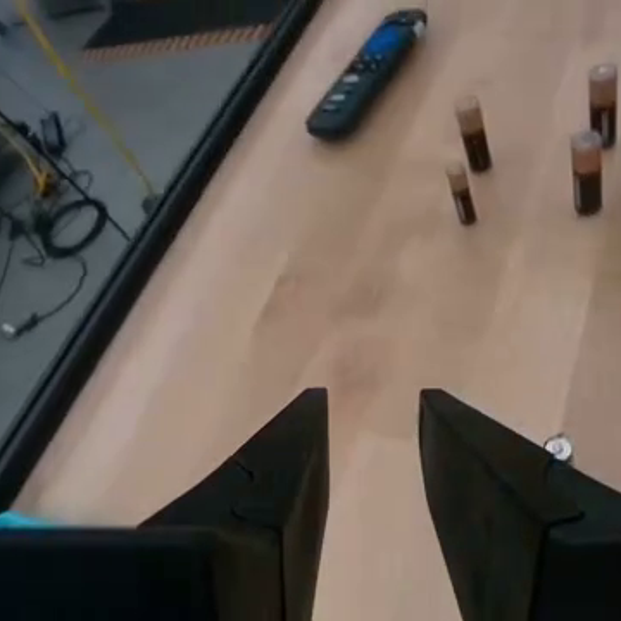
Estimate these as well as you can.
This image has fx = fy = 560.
Would the hand remain short of the remote at [364, 50] following a 30 inches forward move along its axis? True or false? false
To point my fingers straight at the remote at [364, 50], up or down in my image? up
